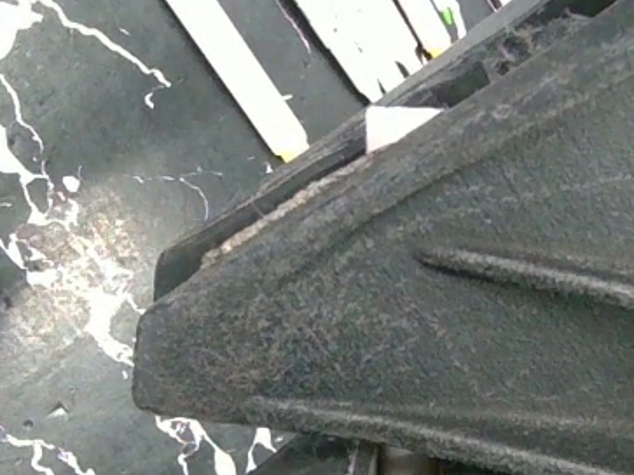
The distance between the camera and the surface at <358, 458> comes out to 95 millimeters.
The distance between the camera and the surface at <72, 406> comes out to 238 millimeters.
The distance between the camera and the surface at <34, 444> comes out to 232 millimeters.
